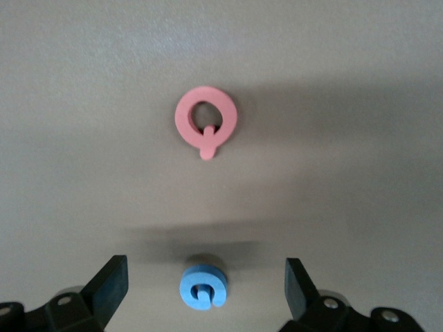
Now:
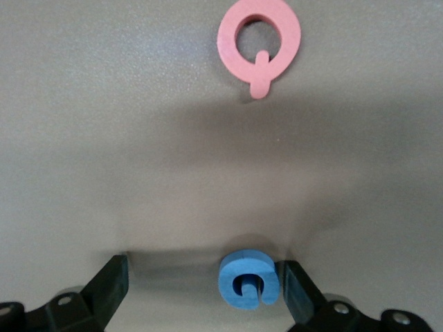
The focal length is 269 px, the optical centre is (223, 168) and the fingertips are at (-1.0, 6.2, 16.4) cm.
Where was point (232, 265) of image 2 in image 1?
[190, 277]
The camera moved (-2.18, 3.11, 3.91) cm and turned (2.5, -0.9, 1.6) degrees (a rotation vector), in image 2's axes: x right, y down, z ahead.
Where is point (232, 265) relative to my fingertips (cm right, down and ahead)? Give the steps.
Match in image 1: (190, 277)
Lens distortion: small
With the camera's turn undone = (190, 277) rotated by (-2.5, 0.9, -1.6) degrees = (197, 292)
Parallax in x = 197 − 232 = -35 px
Pixels from centre = 197 − 223 = -26 px
Depth = (focal length × move right − pixels from centre × move ahead) ÷ parallax = (269 × (-2.18) − (-26) × 3.91) ÷ (-35) = (-586.42 − (-101.66)) ÷ (-35) = -484.76 ÷ (-35) = 13.9 cm
Right of the camera = (x − centre x) × depth ÷ focal length = (232 − 223) × 13.9 ÷ 269 = 0.5 cm
Down from the camera = (y − centre y) × depth ÷ focal length = (265 − 168) × 13.9 ÷ 269 = 5.0 cm
Offset = (right, down, depth) − fingertips = (0.5, 5.0, 13.9) − (-1.0, 6.2, 16.4) = (1.5, -1.2, -2.5) cm
Between the fingers? maybe
